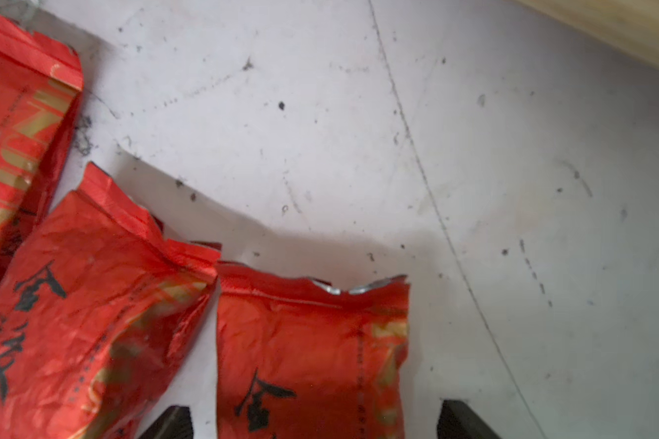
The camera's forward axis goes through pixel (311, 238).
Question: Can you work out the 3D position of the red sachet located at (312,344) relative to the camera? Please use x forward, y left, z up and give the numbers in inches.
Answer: (3.5, 0.0, -1.1)

